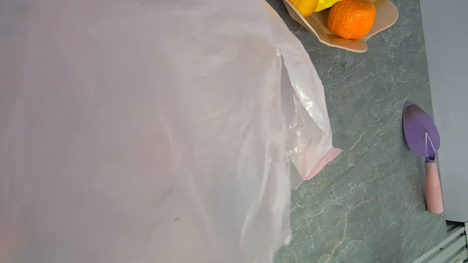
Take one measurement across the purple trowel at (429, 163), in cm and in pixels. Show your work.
Actual size ≈ 19.9 cm
Edges: (411, 103), (442, 203)
Apparent size = sqrt((442 - 411)^2 + (203 - 103)^2) = 105 px
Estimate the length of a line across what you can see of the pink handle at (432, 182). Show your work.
Actual size ≈ 10.0 cm
Edges: (431, 162), (435, 214)
Apparent size = sqrt((435 - 431)^2 + (214 - 162)^2) = 52 px
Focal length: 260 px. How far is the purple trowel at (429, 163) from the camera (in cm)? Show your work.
Distance from the camera = focal length * actual size / apparent size = 260 * 19.9 / 105 = 49.3 cm
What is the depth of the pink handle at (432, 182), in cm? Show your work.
Distance from the camera = focal length * actual size / apparent size = 260 * 10.0 / 52 = 50.0 cm
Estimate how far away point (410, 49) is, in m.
0.53
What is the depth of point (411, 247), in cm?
51.2
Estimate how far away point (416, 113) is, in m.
0.51
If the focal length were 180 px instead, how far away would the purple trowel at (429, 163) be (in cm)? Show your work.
Distance from the camera = focal length * actual size / apparent size = 180 * 19.9 / 105 = 34.1 cm
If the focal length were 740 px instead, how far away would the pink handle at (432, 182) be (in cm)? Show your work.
Distance from the camera = focal length * actual size / apparent size = 740 * 10.0 / 52 = 142.3 cm
